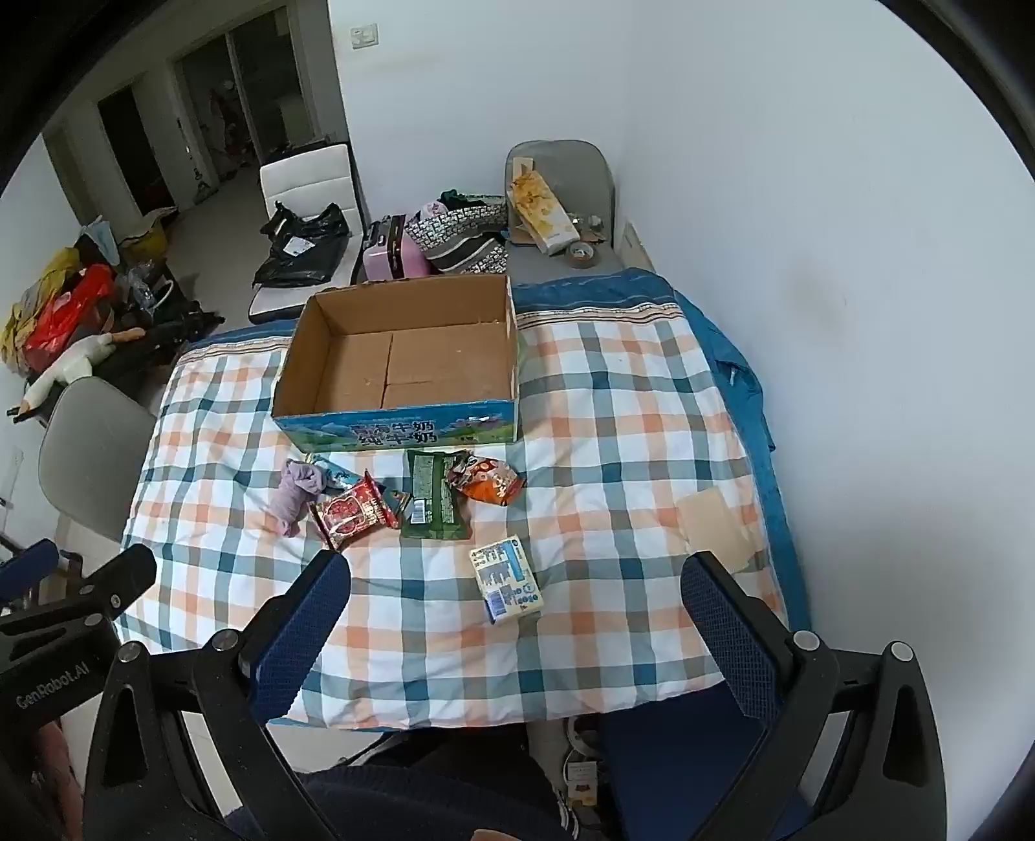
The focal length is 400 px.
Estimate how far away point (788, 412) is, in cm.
51.8
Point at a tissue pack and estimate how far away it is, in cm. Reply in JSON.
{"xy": [508, 576], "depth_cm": 44.6}
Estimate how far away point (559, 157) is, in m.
1.134
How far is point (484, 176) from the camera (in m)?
1.228
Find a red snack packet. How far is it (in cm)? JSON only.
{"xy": [353, 508], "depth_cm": 46.8}
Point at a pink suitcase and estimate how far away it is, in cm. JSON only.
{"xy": [389, 256], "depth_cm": 121.5}
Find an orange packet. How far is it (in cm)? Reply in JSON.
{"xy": [492, 482], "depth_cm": 48.5}
